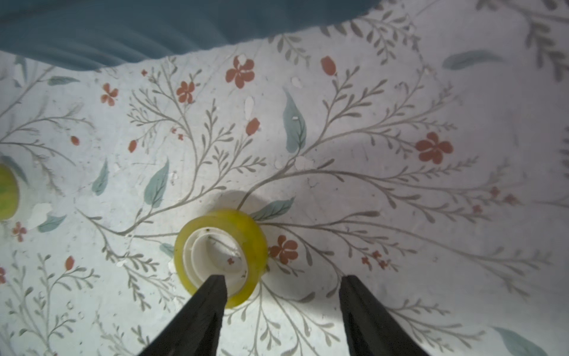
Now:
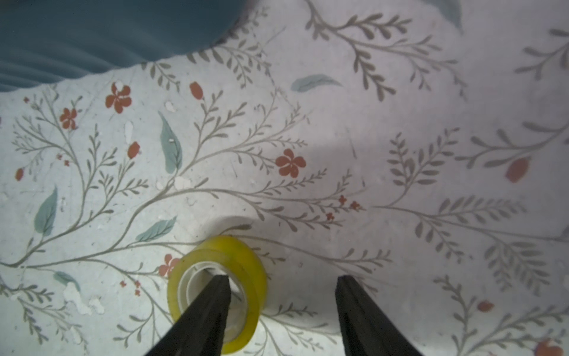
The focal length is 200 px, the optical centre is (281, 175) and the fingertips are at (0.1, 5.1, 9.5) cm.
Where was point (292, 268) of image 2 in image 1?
[424, 262]
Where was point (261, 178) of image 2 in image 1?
[397, 162]
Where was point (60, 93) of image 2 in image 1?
[179, 66]
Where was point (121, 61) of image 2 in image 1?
[248, 34]
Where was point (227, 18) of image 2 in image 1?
out of view
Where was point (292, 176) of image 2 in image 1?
[434, 162]
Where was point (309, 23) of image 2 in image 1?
out of view
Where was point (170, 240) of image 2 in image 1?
[286, 221]
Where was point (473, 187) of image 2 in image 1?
out of view
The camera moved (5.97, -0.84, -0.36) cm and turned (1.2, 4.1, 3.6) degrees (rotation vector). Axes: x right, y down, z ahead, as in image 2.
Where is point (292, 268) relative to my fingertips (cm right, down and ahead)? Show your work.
Same point in image 1: (424, 262)
Lens distortion: small
Corrected for the turn = (424, 262) rotated by (-1.2, -4.1, -3.6) degrees = (409, 254)
Parallax in x = 409 - 292 = 117 px
Pixels from centre = 409 - 281 = 128 px
Depth = (focal length * move right - pixels from centre * move ahead) / parallax = (200 * 5.97 - 128 * (-0.36)) / 117 = (1194 - (-46.08)) / 117 = 1240.08 / 117 = 10.6 cm
Right of the camera ~ 0.6 cm
Down from the camera ~ 4.6 cm
Offset = (right, down, depth) - fingertips = (0.6, 4.6, 10.6) - (0.1, 5.1, 9.5) = (0.5, -0.5, 1.1) cm
Between the fingers? maybe
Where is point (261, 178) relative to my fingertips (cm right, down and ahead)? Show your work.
Same point in image 1: (397, 162)
Lens distortion: small
Corrected for the turn = (397, 162) rotated by (-1.2, -4.1, -3.6) degrees = (378, 160)
Parallax in x = 378 - 261 = 117 px
Pixels from centre = 378 - 281 = 97 px
Depth = (focal length * move right - pixels from centre * move ahead) / parallax = (200 * 5.97 - 97 * (-0.36)) / 117 = (1194 - (-34.92)) / 117 = 1228.92 / 117 = 10.5 cm
Right of the camera = (x - centre x) * depth / focal length = (261 - 281) * 10.5 / 200 = -1.1 cm
Down from the camera = (y - centre y) * depth / focal length = (178 - 175) * 10.5 / 200 = 0.2 cm
Offset = (right, down, depth) - fingertips = (-1.1, 0.2, 10.5) - (0.1, 5.1, 9.5) = (-1.2, -4.9, 1.0) cm
Between the fingers? no
